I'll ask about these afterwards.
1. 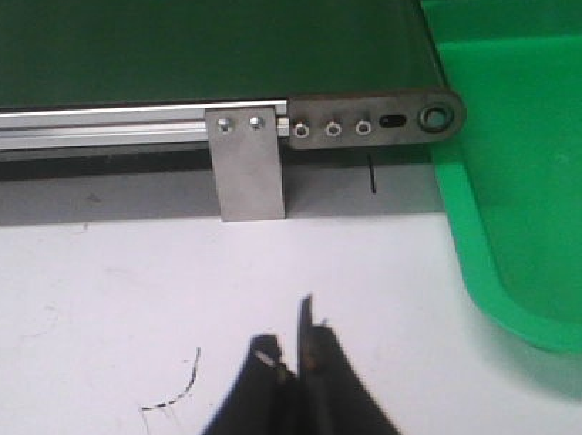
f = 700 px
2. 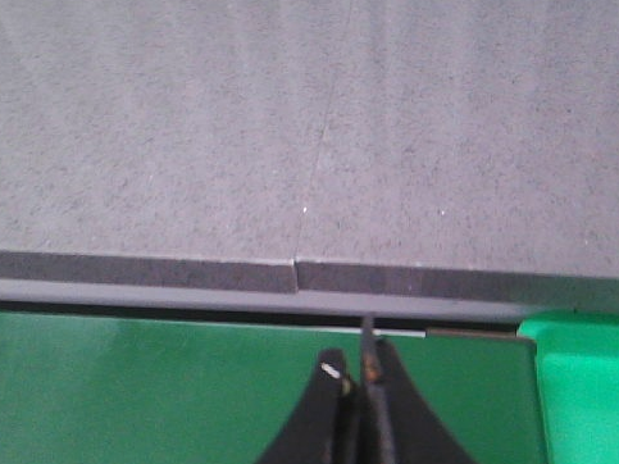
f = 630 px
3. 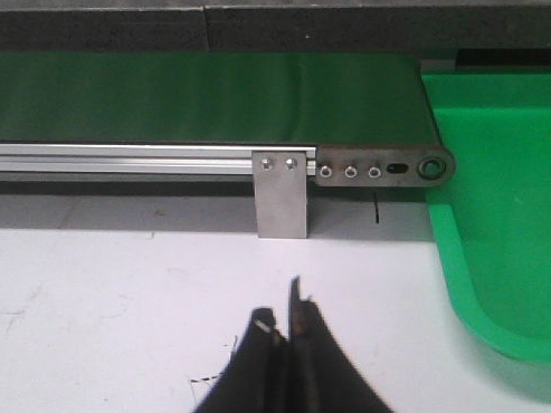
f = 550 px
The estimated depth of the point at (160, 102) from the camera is 15.1 in.
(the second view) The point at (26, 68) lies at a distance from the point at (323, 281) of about 17.9 in.
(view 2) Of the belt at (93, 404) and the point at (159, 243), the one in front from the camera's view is the belt at (93, 404).
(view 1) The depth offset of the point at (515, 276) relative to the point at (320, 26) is -2.2 in.
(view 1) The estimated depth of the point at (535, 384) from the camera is 10.9 in.
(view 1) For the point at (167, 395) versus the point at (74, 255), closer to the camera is the point at (167, 395).
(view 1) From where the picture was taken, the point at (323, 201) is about 14.8 in away.
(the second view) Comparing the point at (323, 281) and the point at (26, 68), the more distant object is the point at (26, 68).
